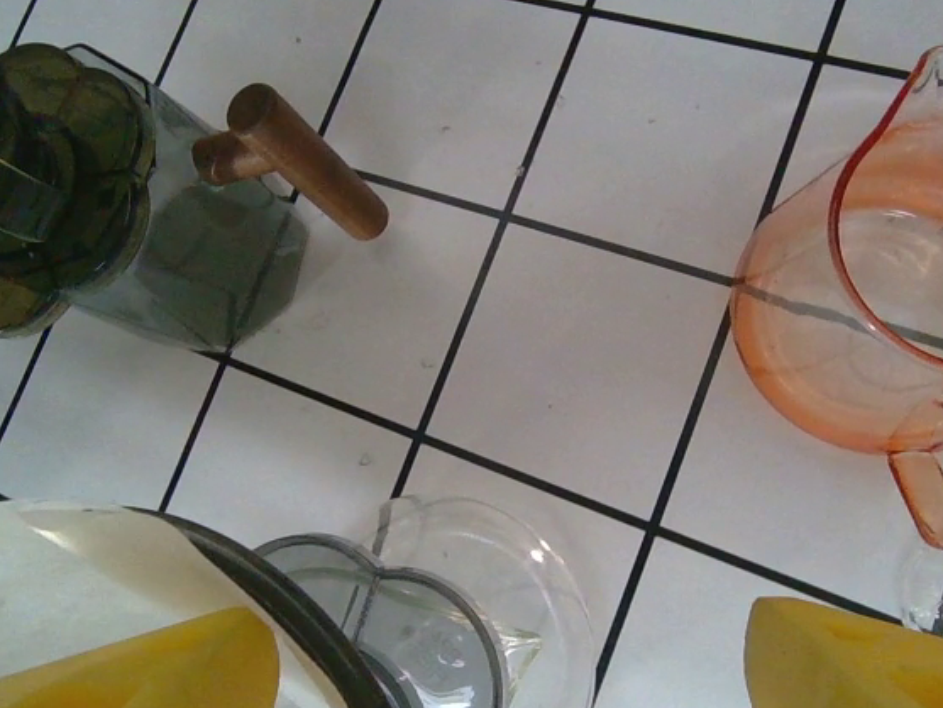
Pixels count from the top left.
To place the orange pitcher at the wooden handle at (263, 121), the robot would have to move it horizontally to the left in the image.
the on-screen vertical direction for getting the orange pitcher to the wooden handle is up
